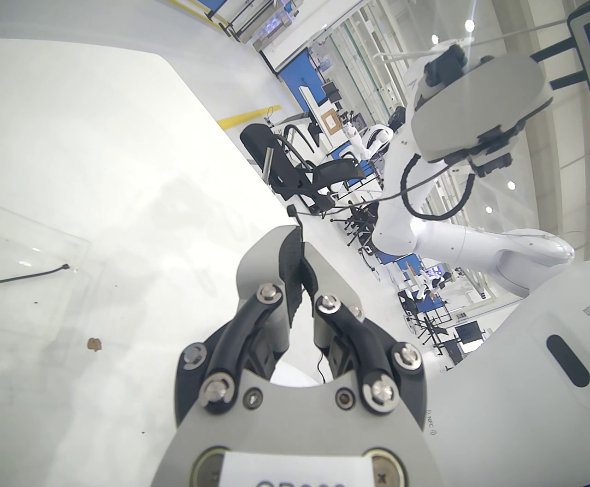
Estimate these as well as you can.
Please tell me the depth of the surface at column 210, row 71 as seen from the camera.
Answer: It's 228.6 centimeters away.
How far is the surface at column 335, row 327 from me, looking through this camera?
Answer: 8.1 centimeters, roughly.
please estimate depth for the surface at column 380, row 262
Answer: It's roughly 496.2 centimeters from the lens.
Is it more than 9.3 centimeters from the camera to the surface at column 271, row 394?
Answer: No.
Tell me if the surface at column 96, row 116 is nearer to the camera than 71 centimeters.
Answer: Yes.
